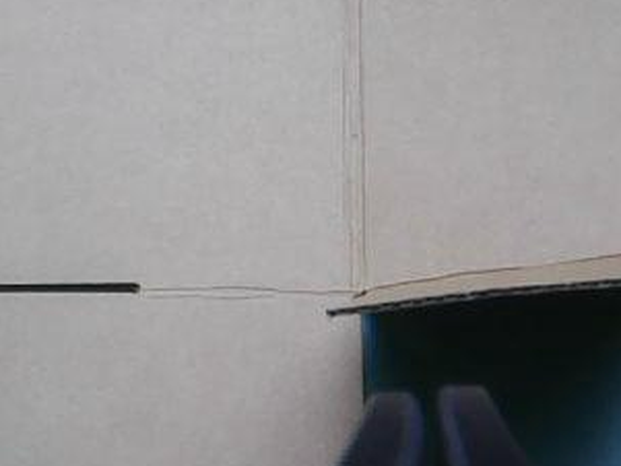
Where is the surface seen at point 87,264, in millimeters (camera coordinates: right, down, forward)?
(-59, 8, 284)

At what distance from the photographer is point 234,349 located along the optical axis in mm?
271

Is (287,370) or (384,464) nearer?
(384,464)

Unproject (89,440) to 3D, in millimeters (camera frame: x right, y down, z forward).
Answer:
(-53, 50, 259)

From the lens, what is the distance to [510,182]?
12.10 inches

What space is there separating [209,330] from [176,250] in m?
0.03

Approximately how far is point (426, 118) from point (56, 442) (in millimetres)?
143

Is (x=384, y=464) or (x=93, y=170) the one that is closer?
(x=384, y=464)

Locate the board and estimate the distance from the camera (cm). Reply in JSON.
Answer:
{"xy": [97, 64], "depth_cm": 32.2}

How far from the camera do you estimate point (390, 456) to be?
99mm

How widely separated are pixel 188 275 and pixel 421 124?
0.09 metres

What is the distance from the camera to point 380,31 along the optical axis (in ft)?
1.10

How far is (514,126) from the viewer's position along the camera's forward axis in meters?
0.32

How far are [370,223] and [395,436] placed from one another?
0.19 meters

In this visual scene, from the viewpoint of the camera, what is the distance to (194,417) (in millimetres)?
262

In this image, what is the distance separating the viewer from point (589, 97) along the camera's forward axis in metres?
0.33

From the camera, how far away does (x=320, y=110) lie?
0.32m
